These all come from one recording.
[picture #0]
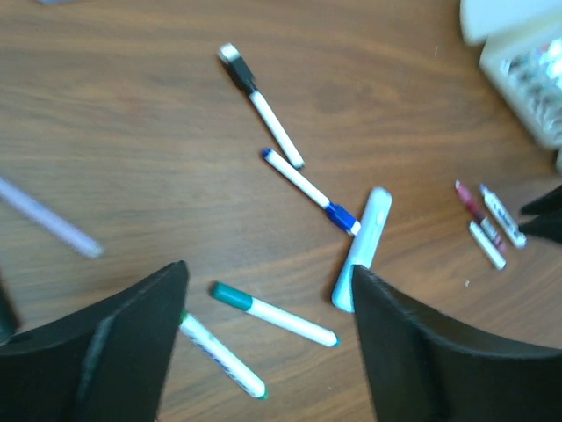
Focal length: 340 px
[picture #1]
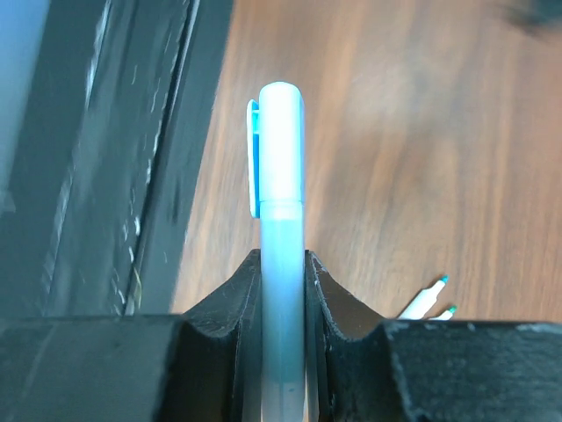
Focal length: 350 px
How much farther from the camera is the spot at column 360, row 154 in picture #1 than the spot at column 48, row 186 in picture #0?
6.4 cm
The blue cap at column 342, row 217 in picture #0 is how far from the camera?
30.4 cm
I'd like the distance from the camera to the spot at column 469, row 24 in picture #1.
27.8 cm
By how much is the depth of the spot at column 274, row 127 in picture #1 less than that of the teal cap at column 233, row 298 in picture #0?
14.3 cm
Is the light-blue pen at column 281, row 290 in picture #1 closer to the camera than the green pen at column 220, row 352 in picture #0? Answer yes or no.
yes
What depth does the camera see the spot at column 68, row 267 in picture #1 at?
27.1 cm
